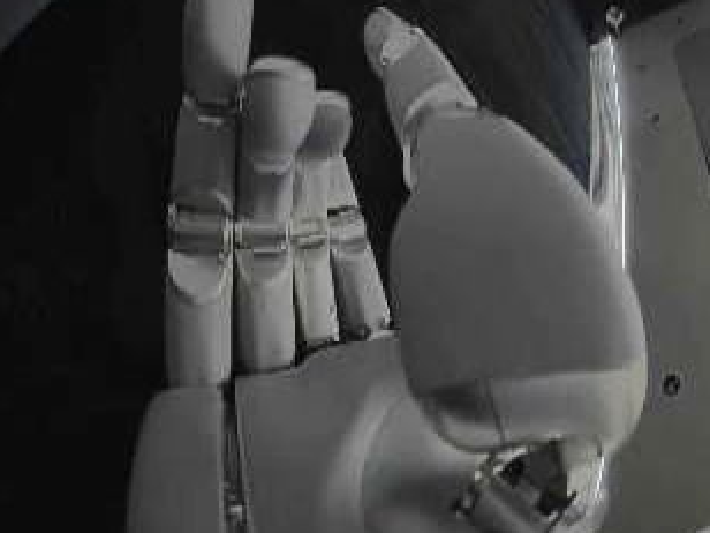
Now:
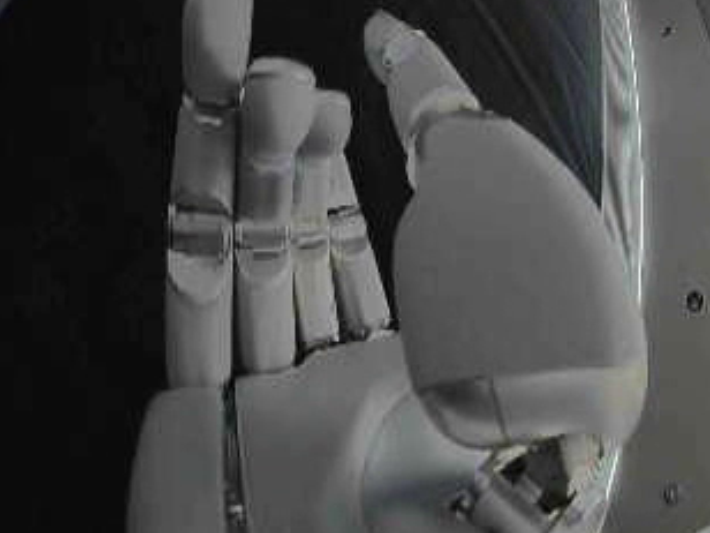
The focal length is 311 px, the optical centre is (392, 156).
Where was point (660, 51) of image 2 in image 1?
[648, 138]
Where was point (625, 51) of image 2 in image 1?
[614, 137]
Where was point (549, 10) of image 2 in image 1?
[542, 94]
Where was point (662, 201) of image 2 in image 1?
[643, 286]
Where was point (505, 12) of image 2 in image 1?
[499, 95]
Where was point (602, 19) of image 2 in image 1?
[594, 104]
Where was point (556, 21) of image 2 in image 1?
[548, 106]
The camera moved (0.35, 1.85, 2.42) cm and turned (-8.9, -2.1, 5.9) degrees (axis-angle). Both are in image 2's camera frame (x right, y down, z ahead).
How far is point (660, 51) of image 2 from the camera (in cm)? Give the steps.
In image 1: (648, 138)
Lens distortion: too large to triangulate
Depth by eye ≈ 139.8 cm
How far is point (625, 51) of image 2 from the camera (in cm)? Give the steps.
In image 1: (614, 137)
Lens distortion: too large to triangulate
Depth by eye ≈ 156.8 cm
